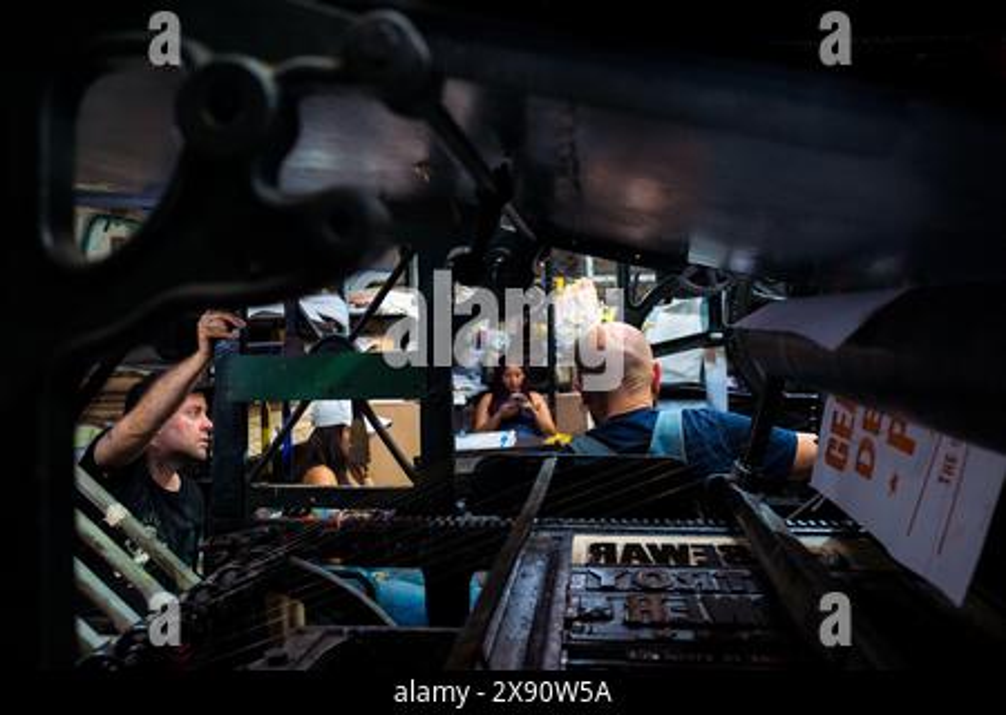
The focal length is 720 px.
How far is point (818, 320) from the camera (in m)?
1.29
